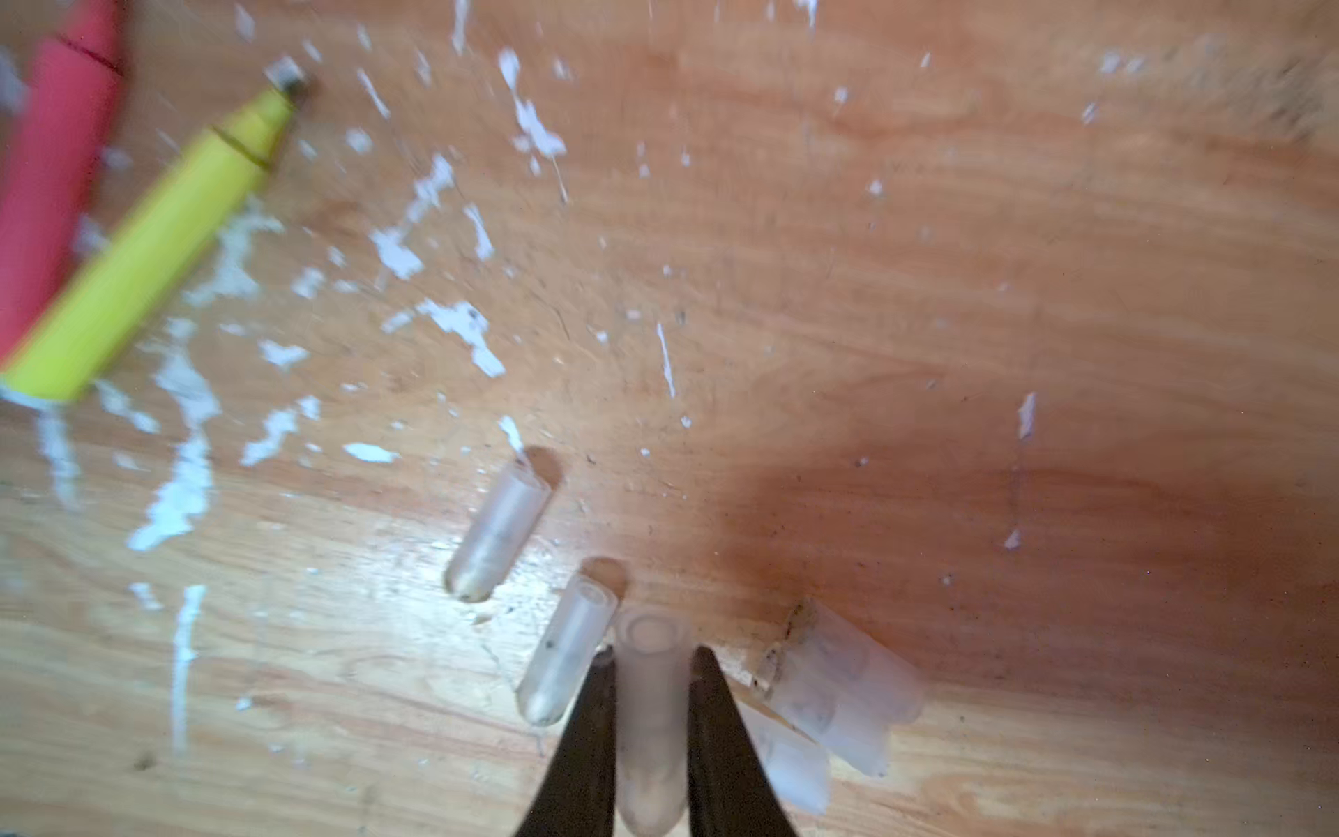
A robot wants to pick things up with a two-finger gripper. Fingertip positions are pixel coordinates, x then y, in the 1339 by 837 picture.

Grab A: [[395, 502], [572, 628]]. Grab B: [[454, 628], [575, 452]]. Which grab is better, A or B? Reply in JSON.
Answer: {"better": "B", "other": "blocked"}

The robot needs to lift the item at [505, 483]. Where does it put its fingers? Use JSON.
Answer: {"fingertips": [[451, 494], [556, 571]]}

